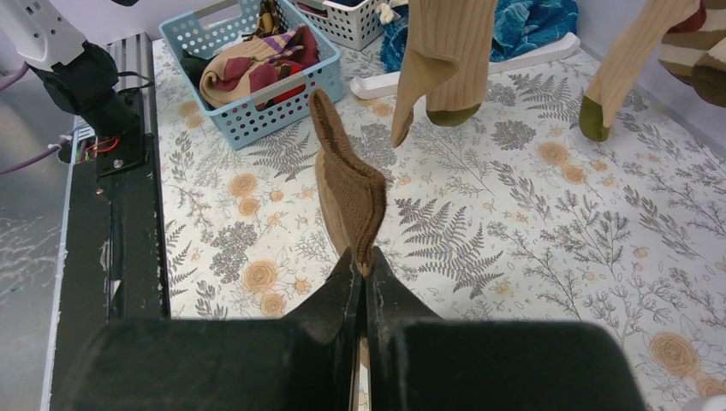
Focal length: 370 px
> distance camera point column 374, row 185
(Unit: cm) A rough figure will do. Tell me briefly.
It's 10 cm away.
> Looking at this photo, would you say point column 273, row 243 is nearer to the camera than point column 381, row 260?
nope
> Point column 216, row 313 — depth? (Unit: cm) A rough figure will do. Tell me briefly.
Around 42 cm.
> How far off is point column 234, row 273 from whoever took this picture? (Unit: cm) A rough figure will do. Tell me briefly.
About 45 cm.
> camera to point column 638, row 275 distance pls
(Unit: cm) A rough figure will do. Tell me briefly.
It's 40 cm away.
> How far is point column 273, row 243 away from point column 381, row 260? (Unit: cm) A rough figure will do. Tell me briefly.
Estimated: 36 cm.
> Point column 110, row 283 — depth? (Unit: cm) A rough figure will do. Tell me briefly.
Approximately 45 cm.
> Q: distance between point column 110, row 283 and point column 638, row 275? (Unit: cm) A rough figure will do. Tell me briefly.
Just about 61 cm.
